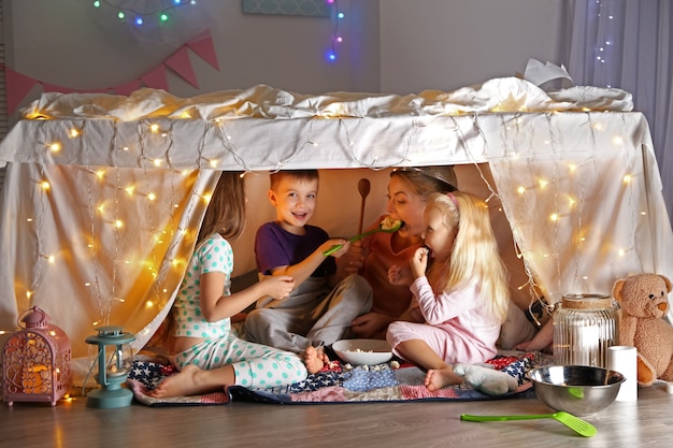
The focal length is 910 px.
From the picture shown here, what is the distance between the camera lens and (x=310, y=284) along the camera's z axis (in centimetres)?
297

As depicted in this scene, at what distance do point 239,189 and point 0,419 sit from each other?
3.01 ft

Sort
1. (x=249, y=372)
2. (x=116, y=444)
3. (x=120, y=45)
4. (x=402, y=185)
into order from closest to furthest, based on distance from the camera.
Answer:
(x=116, y=444) < (x=249, y=372) < (x=402, y=185) < (x=120, y=45)

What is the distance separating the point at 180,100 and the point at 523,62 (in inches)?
64.5

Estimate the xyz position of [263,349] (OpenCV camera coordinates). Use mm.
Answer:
(-199, 346, 2506)

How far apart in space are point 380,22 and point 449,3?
0.55 metres

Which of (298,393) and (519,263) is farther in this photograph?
(519,263)

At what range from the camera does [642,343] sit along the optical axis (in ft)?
8.16

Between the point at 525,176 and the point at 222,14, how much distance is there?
2.45 m

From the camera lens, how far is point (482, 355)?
2613mm

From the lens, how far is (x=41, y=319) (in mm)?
2395

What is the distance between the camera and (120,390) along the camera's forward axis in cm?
237

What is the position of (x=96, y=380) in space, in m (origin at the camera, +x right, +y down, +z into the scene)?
(-0.65, 0.43, 2.48)

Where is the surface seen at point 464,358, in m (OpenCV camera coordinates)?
(0.36, 0.38, 2.59)

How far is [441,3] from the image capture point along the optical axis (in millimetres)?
4102

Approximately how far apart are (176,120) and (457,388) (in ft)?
3.45

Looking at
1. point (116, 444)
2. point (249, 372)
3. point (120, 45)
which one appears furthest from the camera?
point (120, 45)

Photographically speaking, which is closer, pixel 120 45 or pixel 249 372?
pixel 249 372

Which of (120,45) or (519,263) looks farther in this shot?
(120,45)

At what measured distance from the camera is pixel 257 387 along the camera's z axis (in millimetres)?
2393

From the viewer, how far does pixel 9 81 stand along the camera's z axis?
14.4 feet

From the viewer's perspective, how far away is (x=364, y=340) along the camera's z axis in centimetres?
275

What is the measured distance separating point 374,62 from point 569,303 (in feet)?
7.76
